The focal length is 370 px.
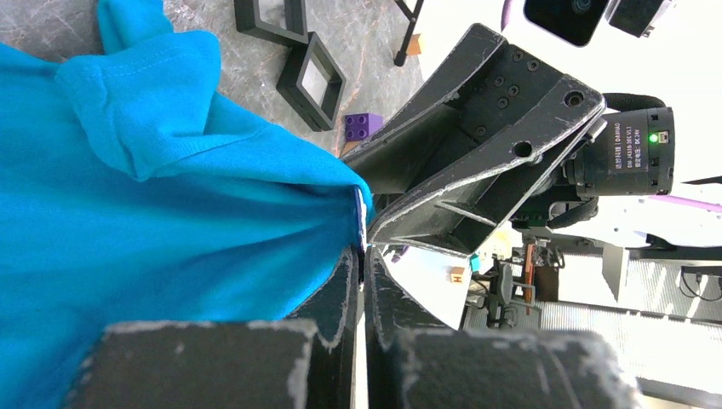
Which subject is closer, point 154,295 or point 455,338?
point 455,338

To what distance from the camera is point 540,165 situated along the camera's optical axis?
181 mm

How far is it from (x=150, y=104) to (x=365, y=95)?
1.136 feet

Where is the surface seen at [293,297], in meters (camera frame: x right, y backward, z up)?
(-0.036, -0.179, -0.045)

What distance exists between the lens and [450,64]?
0.19 metres

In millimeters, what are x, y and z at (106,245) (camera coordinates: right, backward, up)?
(-131, -183, -20)

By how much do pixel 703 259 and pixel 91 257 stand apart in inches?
21.80

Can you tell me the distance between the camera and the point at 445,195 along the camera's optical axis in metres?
0.17

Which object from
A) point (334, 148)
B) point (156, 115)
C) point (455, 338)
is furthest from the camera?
point (334, 148)

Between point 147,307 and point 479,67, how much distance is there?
210mm

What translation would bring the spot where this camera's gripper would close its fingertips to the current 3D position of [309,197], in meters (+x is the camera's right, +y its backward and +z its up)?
(-0.025, -0.024, 0.023)

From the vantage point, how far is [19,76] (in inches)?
6.71

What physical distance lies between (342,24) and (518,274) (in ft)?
10.86

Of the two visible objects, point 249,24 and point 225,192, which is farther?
point 249,24

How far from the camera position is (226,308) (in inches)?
7.31

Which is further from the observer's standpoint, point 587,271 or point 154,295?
point 587,271

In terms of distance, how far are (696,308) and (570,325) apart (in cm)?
120.3

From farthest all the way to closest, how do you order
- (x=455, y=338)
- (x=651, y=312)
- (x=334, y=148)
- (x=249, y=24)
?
(x=651, y=312) > (x=334, y=148) > (x=249, y=24) > (x=455, y=338)

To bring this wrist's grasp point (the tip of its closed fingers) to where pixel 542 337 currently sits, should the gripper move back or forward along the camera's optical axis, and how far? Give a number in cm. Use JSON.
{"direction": "back", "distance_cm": 11.7}

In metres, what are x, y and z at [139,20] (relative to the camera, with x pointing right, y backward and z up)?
(-0.132, -0.211, 0.108)

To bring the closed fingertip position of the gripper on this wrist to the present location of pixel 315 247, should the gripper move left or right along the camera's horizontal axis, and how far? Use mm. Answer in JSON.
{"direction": "left", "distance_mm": 23}

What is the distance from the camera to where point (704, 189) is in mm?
369

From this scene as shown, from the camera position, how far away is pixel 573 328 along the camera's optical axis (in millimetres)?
4034

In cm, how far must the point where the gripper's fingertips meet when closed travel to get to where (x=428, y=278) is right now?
60.8

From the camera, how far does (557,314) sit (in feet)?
13.54

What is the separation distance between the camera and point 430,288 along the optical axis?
0.74m

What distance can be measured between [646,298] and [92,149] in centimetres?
495.2
